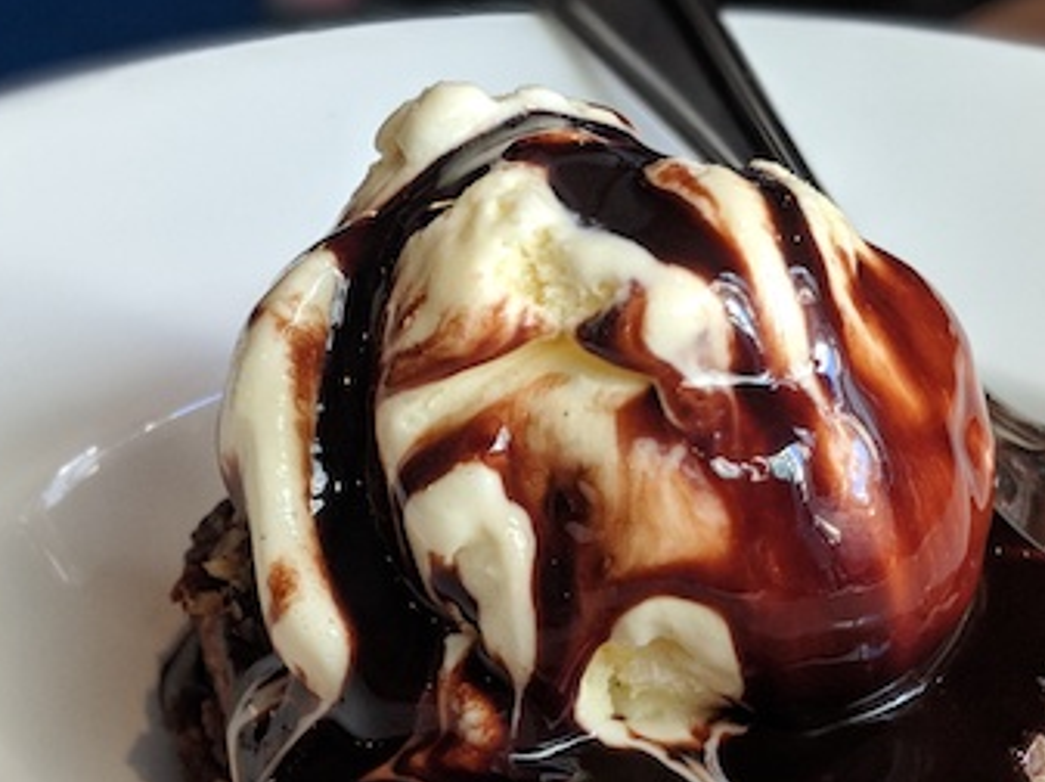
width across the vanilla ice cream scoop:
6.6cm
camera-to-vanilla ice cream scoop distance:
27.4cm
